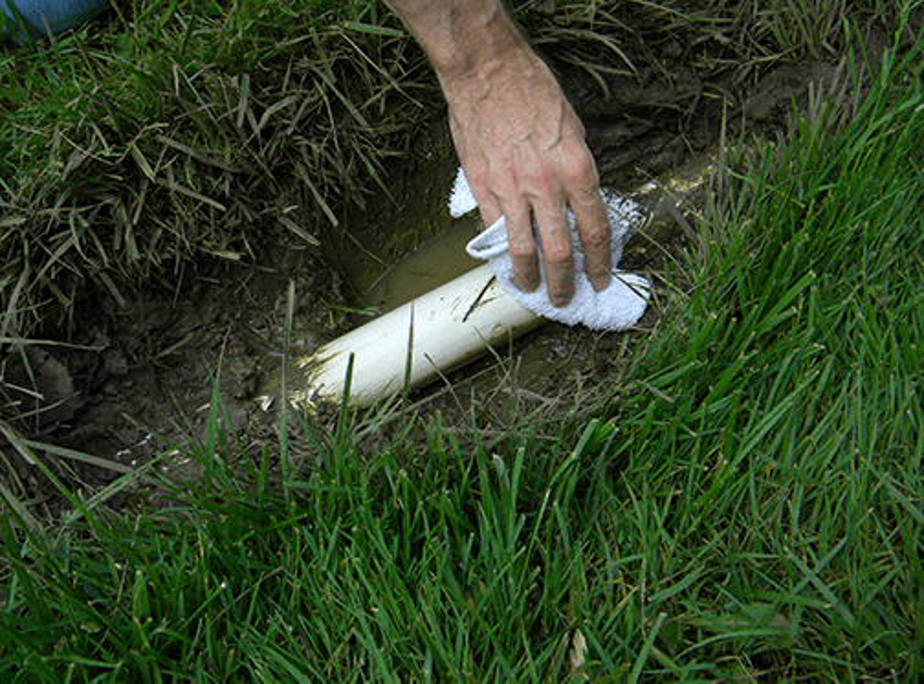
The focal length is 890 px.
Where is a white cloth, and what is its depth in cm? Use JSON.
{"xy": [585, 296], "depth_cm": 65.2}
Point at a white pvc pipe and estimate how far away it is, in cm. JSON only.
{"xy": [417, 342], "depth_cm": 65.1}
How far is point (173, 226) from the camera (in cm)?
65.7
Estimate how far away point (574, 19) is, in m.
0.685
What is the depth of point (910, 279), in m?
0.581
